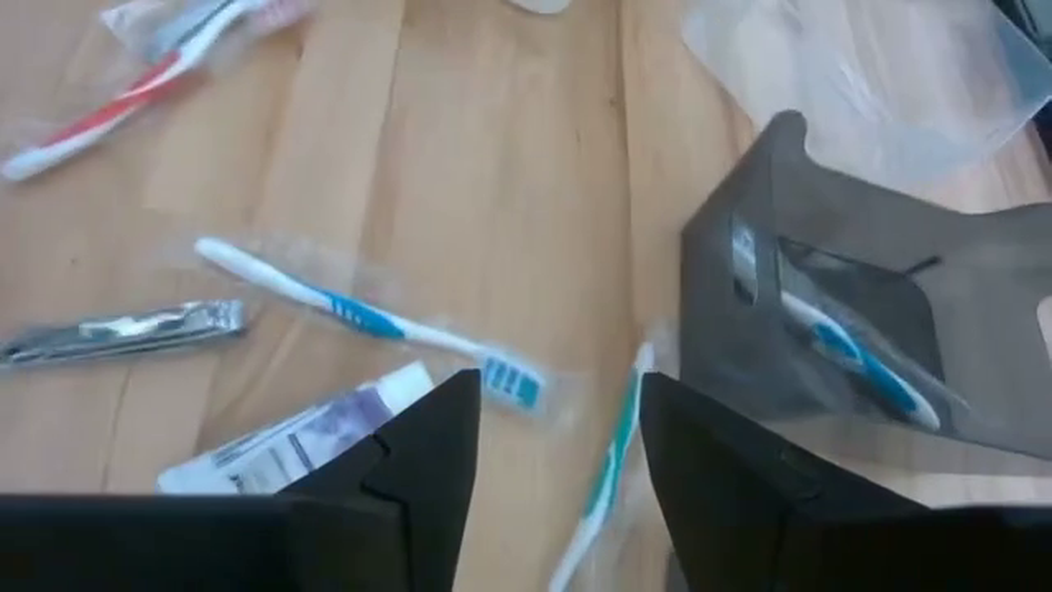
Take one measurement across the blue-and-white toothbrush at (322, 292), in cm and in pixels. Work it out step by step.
Physical size ≈ 15.9 cm
Opposite edges: (204, 237), (543, 396)
Size in the image = √((543 − 204)² + (396 − 237)²) = 374 px
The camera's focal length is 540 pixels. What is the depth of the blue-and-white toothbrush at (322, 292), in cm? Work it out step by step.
Depth = focal length × physical size / size in the image = 540 × 15.9 / 374 = 23.0 cm
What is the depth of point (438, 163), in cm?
27.3
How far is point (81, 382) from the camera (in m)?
0.197
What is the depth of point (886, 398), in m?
0.291
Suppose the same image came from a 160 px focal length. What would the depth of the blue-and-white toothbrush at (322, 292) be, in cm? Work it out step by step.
Depth = focal length × physical size / size in the image = 160 × 15.9 / 374 = 6.8 cm
